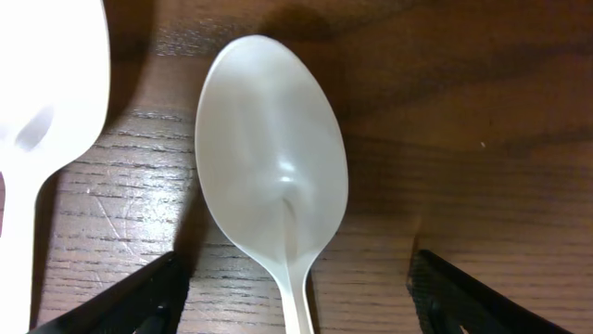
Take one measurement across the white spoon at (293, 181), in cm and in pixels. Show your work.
True size ≈ 4.1 cm
Edges: (205, 197), (347, 173)
Size in pixels = √((347 - 205)² + (197 - 173)²) = 144 px
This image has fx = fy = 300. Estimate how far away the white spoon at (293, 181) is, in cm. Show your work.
Distance = focal length · true size / size in pixels = 300 · 4.1 / 144 = 8.5 cm
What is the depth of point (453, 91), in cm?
8.0
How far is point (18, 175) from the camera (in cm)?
7.9
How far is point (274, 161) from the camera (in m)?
0.083
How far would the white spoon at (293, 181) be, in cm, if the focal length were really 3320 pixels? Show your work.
Distance = focal length · true size / size in pixels = 3320 · 4.1 / 144 = 94.5 cm
